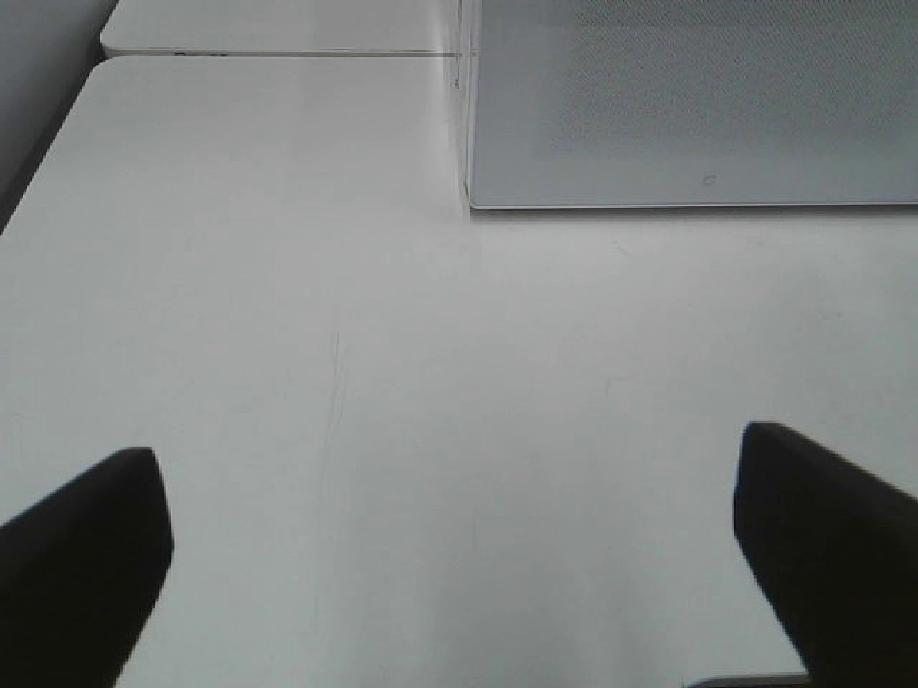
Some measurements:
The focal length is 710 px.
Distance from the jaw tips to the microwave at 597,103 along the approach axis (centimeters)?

37.9 centimeters forward.

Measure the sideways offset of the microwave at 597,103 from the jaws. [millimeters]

Something like 98 millimeters to the right.

